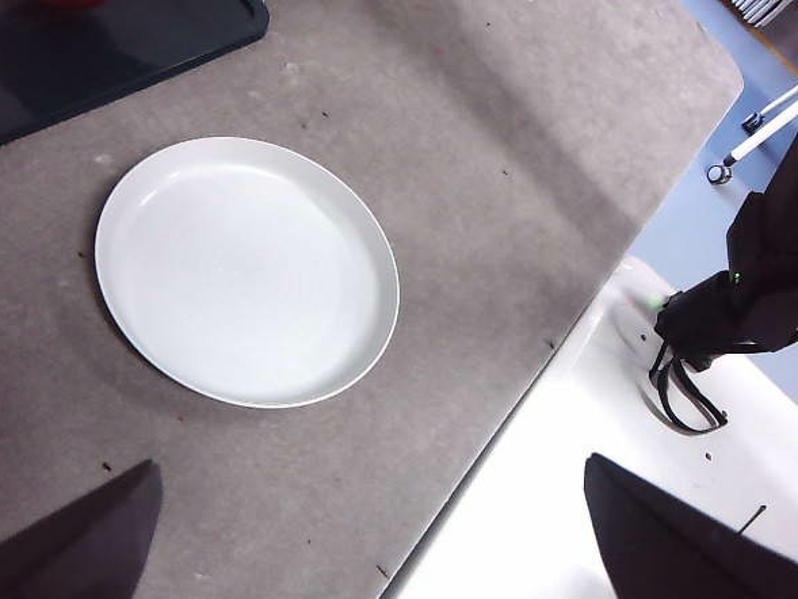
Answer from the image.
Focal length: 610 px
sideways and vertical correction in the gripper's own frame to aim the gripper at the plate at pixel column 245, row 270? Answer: left: 8.3 cm, down: 3.2 cm
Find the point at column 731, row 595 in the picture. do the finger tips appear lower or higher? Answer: higher
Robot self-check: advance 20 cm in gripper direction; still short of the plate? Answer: yep
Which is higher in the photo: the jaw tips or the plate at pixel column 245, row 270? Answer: the plate at pixel column 245, row 270
